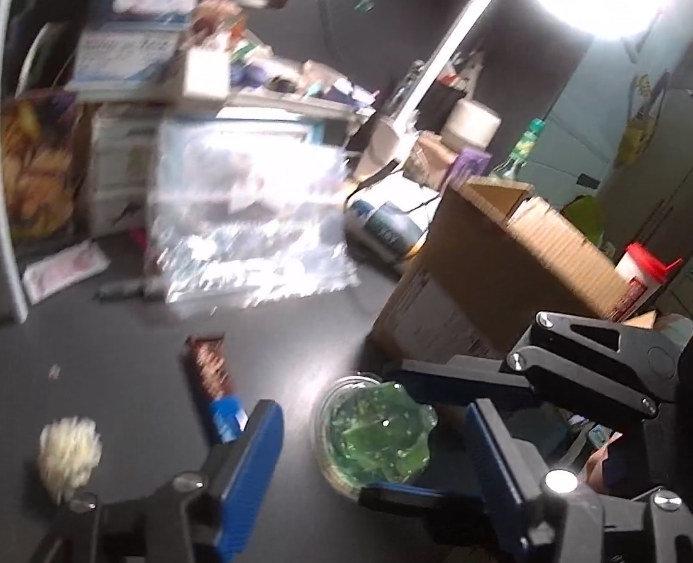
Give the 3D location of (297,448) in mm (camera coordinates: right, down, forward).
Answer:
(-38, 121, 261)

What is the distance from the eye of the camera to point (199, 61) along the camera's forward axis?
0.28 metres

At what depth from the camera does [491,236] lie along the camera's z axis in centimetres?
25.1

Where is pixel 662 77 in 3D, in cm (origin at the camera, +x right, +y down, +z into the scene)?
(181.4, -125.8, 145.0)

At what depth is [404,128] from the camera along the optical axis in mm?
536

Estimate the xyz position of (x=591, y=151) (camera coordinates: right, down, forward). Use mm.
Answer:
(998, -557, 1297)

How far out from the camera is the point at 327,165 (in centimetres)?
42.2

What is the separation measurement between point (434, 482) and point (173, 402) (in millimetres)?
212

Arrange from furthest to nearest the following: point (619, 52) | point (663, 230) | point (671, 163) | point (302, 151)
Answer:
1. point (663, 230)
2. point (671, 163)
3. point (619, 52)
4. point (302, 151)

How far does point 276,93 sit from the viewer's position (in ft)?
1.19

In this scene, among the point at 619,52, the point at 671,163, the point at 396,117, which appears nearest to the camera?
the point at 396,117

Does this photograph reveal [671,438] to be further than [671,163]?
No

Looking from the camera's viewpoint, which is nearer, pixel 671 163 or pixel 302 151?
pixel 302 151

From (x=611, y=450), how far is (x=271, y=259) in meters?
0.33

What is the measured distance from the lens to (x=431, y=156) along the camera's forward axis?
2.144 feet

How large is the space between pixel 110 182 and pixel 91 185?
0.02 m

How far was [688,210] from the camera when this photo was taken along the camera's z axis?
5.889 ft

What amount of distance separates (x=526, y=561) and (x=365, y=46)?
2.200 feet

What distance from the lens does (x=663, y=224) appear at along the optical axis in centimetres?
196.0

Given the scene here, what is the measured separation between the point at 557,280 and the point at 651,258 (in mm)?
433

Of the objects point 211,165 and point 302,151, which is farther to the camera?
point 302,151

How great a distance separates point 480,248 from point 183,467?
0.835 feet

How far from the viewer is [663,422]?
0.346 feet
